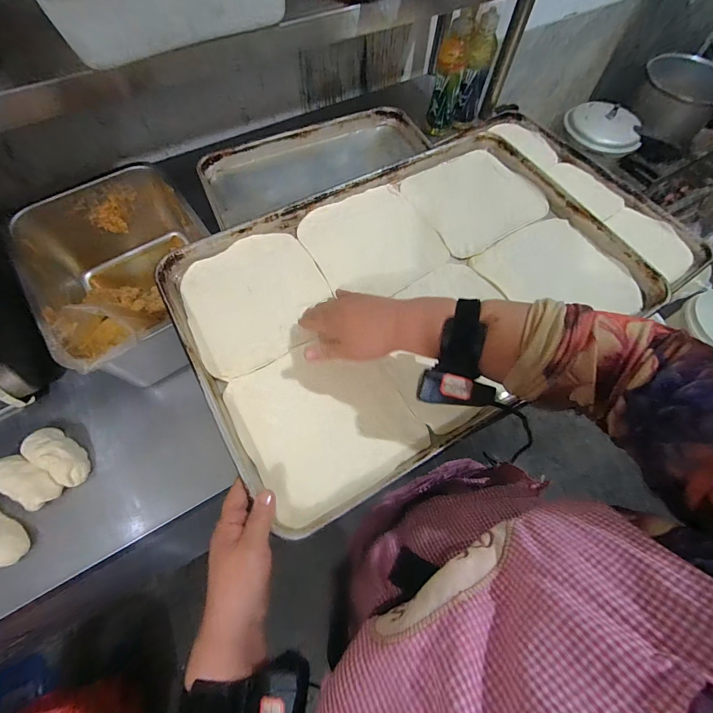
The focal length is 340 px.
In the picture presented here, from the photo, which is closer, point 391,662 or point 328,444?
point 391,662

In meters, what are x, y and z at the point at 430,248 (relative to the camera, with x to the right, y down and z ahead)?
(0.111, -0.162, 0.514)

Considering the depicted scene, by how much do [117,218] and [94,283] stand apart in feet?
0.470

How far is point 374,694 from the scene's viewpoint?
0.219m

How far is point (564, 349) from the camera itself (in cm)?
27.1

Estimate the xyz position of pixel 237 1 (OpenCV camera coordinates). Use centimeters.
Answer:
(-17.0, -50.7, 48.8)

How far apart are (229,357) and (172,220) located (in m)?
0.444

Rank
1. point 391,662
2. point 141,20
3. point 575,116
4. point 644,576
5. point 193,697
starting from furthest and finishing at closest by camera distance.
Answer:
point 575,116
point 141,20
point 193,697
point 391,662
point 644,576

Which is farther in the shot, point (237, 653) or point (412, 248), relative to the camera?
point (412, 248)

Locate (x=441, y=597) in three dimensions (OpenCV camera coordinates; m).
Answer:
(0.058, 0.164, 0.232)

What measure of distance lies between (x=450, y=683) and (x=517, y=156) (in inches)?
26.96

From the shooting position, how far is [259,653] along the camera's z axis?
0.293m

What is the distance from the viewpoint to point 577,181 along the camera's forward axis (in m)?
0.847

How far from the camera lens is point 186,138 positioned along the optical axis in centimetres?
88.3

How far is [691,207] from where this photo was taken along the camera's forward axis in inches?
67.62

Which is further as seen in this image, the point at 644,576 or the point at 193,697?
the point at 193,697

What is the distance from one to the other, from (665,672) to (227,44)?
44.14 inches

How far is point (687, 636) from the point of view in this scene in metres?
0.163

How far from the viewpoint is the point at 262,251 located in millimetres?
500

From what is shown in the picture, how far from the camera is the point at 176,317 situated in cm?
43.2

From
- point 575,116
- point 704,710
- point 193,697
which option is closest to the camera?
point 704,710

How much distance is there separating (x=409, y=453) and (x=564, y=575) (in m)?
0.189

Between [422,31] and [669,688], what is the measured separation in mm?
1333
